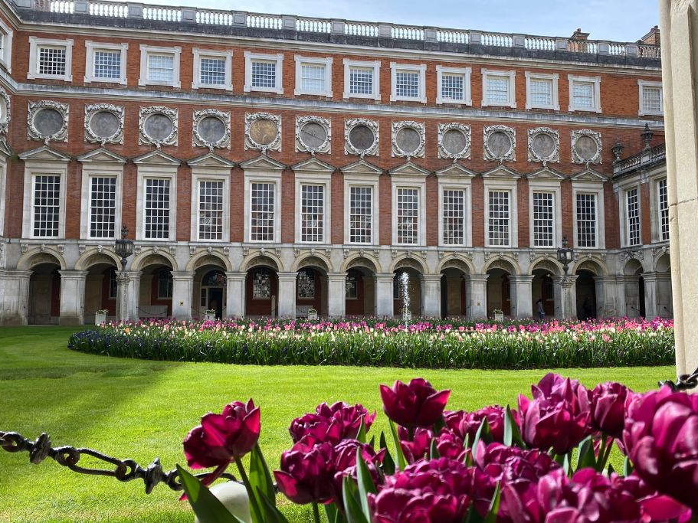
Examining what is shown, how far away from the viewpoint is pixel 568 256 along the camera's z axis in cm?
2584

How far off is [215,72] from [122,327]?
61.8ft

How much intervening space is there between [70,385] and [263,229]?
22156mm

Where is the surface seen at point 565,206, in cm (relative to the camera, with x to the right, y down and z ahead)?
(1326, -337, 3432)

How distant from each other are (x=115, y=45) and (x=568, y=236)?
28.4 metres

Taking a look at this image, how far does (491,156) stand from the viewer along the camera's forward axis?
112ft

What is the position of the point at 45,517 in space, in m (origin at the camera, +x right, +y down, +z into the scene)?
(-2.46, 2.07, 4.64)

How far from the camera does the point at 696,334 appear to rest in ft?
11.3

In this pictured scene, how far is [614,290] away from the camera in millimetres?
33731

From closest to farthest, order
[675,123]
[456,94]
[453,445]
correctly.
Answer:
1. [453,445]
2. [675,123]
3. [456,94]

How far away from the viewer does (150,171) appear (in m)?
31.4

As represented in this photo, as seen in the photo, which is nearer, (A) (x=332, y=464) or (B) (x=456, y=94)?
(A) (x=332, y=464)

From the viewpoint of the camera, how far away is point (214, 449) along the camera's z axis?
4.96ft

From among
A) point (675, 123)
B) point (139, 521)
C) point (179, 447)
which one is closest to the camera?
point (675, 123)

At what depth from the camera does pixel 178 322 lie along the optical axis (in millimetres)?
21264

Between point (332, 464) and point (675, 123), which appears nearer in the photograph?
point (332, 464)

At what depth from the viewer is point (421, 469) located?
3.68ft

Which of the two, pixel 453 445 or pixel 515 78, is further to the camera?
pixel 515 78

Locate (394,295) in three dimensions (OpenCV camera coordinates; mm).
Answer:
(3011, 2251, 36913)

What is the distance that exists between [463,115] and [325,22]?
32.7ft

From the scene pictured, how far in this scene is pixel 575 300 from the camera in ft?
117

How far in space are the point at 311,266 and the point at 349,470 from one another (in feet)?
111

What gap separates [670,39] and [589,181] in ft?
110
